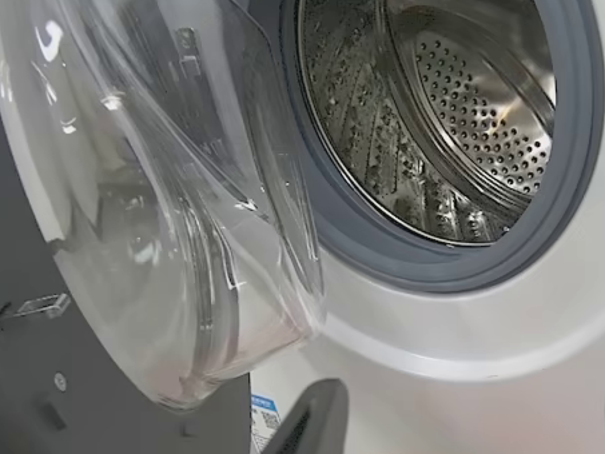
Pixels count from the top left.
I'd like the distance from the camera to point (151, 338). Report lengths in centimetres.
30.3 cm

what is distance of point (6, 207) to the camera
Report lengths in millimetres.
251 mm

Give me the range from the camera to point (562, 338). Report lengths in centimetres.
46.7 cm

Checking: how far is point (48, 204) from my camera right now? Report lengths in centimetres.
26.7 cm

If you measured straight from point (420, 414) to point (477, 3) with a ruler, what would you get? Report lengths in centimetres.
44.7 cm

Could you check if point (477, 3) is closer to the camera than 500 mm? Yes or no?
no

